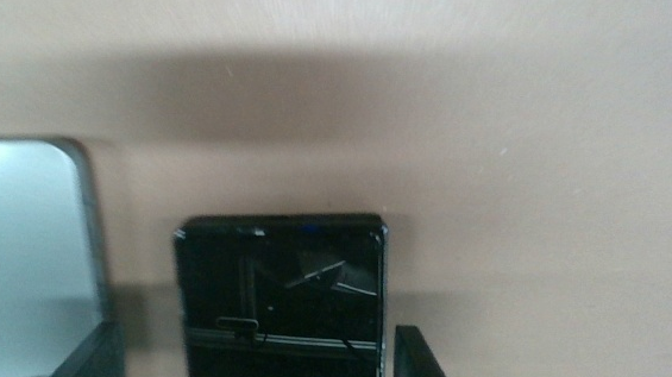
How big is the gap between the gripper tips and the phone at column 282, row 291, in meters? 0.026 m
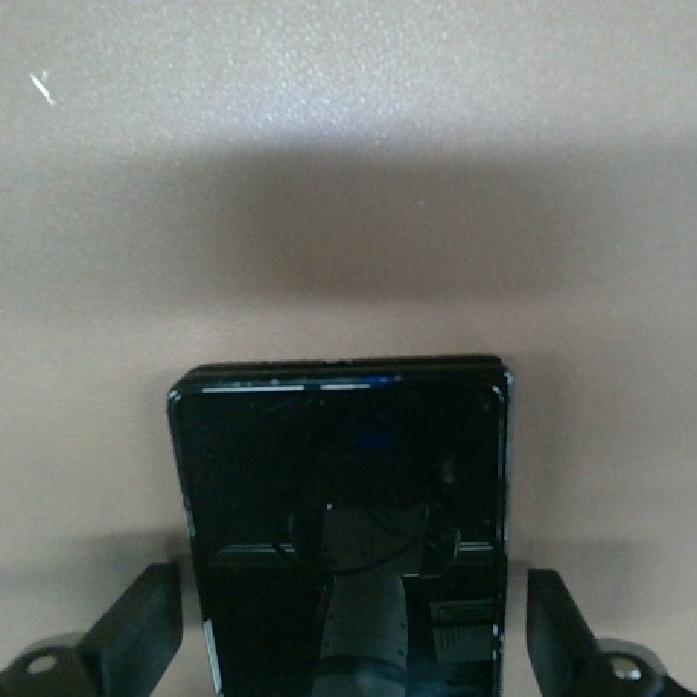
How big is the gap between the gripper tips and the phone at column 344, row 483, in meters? 0.050 m
